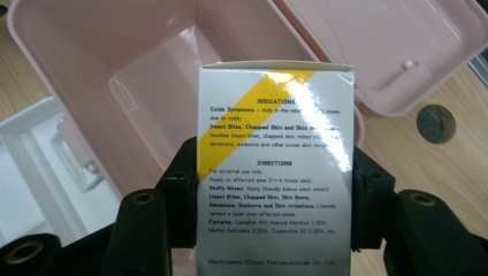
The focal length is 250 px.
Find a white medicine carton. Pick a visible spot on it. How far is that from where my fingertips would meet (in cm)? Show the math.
Where the fingertips would meet: pixel (263, 152), depth ~ 11.2 cm
White medicine carton: pixel (274, 167), depth ~ 7.6 cm
Ahead = object depth - fingertip depth = 7.6 - 11.2 = -3.6 cm
Right of the fingertips ~ 0.1 cm
Down from the fingertips ~ 0.2 cm
Distance = sqrt(ahead**2 + right**2 + down**2) = sqrt((-3.6)**2 + 0.1**2 + 0.2**2) = 3.6 cm
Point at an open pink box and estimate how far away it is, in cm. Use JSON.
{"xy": [143, 75], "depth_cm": 29.1}
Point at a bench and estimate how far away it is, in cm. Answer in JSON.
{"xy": [455, 167], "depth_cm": 29.3}
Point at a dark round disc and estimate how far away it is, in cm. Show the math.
Pixel: (435, 122)
Edges: (436, 105), (436, 143)
Span in pixels = 143 - 105 = 38 px
Real span ~ 4.8 cm
Depth = focal length * real span / span in pixels = 250 * 4.8 / 38 = 31.6 cm
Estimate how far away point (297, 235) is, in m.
0.075
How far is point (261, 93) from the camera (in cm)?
7.6
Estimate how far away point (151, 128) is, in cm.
28.3
